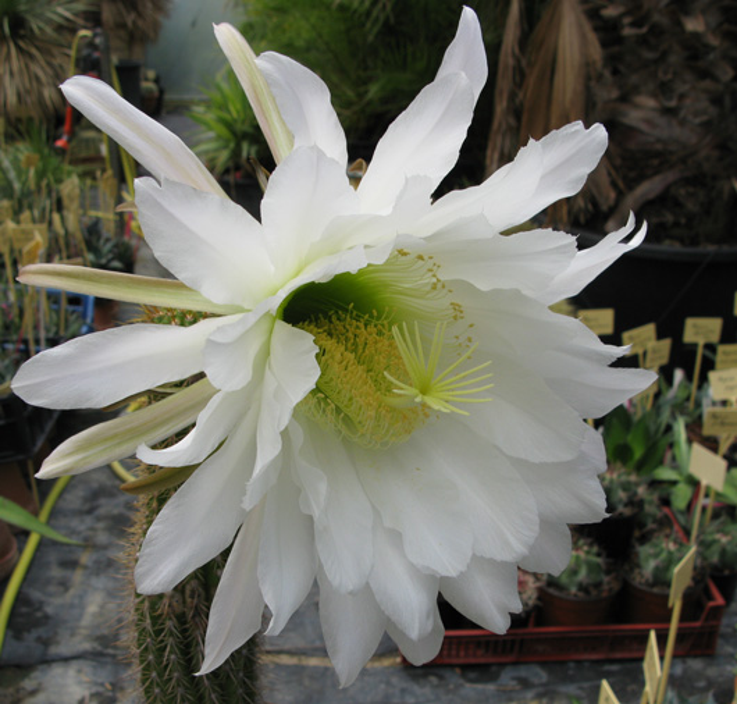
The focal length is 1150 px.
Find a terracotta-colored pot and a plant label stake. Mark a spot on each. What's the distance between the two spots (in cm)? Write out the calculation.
Terracotta-colored pot: at (573, 610), depth ≈ 144.4 cm
Plant label stake: at (707, 479), depth ≈ 127.2 cm
Gap across the image ≈ 21.8 cm
Depth gap = 144.4 − 127.2 = 17.2 cm
Straight-line distance = √(gap across the image² + depth gap²) = √(21.8² + 17.2²) = 27.8 cm
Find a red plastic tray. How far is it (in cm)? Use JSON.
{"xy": [584, 636], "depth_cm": 144.9}
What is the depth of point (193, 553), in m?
0.650
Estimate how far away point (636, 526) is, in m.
1.525
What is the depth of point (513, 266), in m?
0.695
